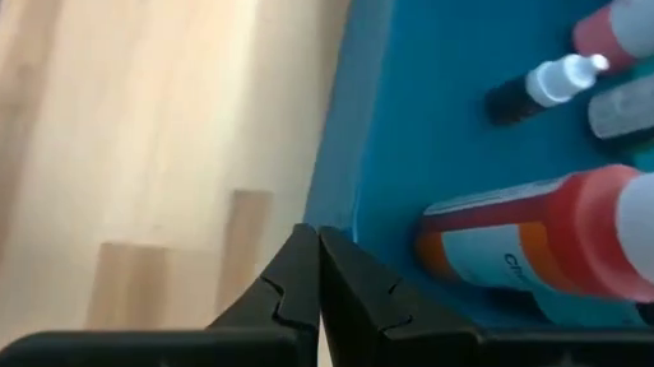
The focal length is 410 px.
### Suppose the right side of the image were blacked out. Would the small bottle at (543, 89) be hidden?
yes

### Starting a slow upward pan at the bottom of the picture, which would a viewer see before the other: the small bottle at (543, 89) or the pink-labelled bottle at (630, 31)?
the small bottle

### To push the small bottle at (543, 89) off the nearer of the photo's left and right edges, which side of it do I poke, right or left?
left

